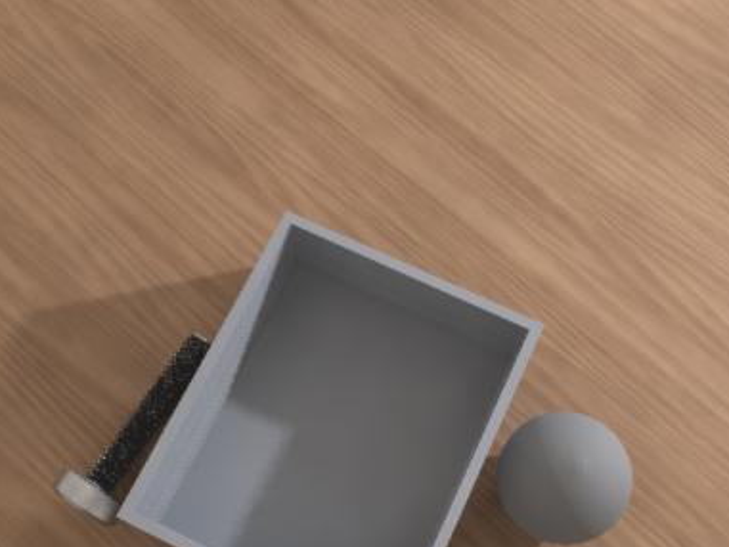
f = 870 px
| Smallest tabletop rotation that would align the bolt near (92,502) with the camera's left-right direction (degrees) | 57 |
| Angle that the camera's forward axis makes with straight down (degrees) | 22 |
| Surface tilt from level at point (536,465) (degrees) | 35 |
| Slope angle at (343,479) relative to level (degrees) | 0 |
